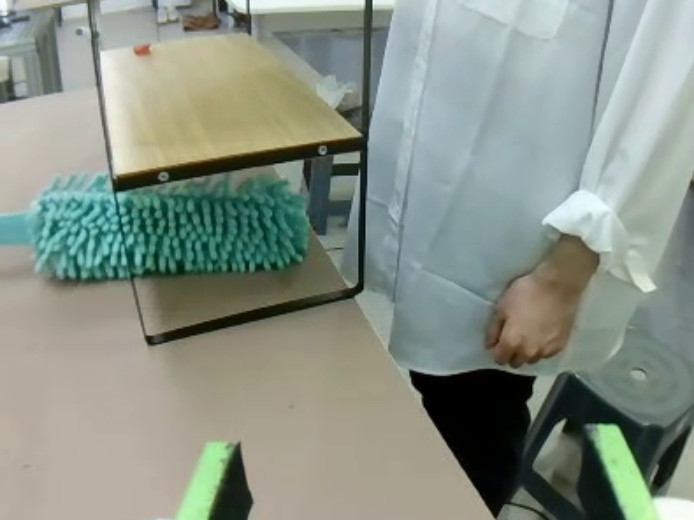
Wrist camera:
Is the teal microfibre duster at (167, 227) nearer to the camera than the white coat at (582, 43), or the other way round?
white coat
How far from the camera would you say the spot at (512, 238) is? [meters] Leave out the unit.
0.637
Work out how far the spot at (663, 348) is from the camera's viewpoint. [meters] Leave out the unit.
1.212
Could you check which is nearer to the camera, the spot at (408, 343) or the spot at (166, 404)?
spot at (166, 404)
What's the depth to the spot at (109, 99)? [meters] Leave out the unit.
0.590
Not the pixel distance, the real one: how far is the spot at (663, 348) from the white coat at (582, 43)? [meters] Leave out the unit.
0.914
